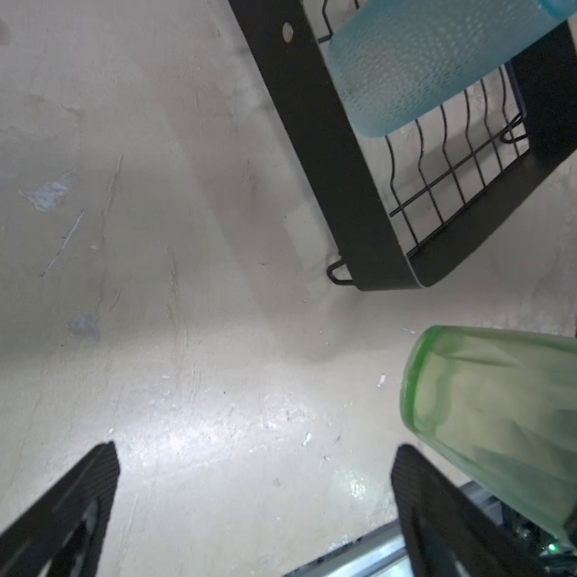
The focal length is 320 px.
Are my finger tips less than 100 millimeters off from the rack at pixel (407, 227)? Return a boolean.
False

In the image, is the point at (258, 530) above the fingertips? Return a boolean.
False

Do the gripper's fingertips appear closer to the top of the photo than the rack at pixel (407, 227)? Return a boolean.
False

